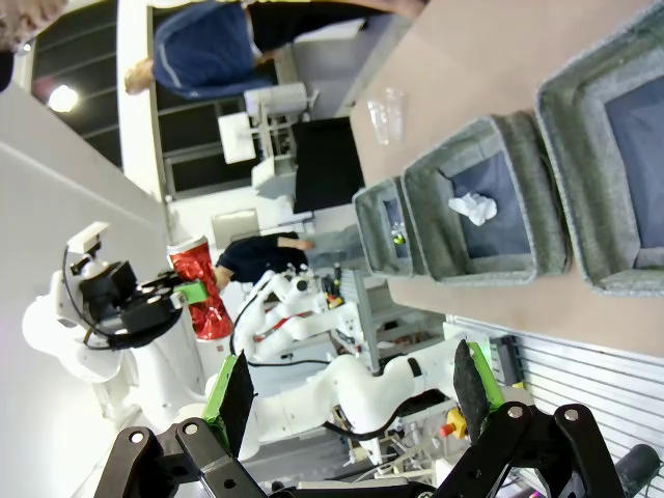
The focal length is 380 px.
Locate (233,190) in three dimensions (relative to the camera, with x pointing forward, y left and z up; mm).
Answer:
(5807, 1503, 1065)

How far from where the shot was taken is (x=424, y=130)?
28.76 inches

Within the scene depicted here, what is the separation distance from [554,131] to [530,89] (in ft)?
0.461

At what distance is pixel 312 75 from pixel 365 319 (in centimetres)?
405.2

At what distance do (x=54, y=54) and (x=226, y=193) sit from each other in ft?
14.441

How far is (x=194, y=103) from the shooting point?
19.261 ft

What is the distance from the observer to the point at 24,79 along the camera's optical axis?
4.245 m

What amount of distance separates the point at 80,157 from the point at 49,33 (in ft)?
16.127

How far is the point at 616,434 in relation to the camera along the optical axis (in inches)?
19.51

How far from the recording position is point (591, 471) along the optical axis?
6.5cm

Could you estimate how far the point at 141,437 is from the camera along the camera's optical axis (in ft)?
0.289

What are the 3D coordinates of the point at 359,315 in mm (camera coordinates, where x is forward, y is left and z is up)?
(2039, -164, -315)

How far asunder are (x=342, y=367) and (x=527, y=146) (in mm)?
673

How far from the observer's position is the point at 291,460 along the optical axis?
189.21 inches

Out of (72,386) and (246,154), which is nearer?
(72,386)

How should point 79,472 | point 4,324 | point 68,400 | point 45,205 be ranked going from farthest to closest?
point 45,205, point 68,400, point 79,472, point 4,324

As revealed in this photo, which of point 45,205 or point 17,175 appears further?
point 45,205

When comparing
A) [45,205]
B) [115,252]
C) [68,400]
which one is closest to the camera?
[68,400]

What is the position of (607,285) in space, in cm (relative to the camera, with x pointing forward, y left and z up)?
(30.3, -27.5, -2.8)

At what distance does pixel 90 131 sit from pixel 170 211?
6.750 feet

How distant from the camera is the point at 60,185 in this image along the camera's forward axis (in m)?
2.315

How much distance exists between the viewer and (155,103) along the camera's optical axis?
5780mm

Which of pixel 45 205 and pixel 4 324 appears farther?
pixel 45 205
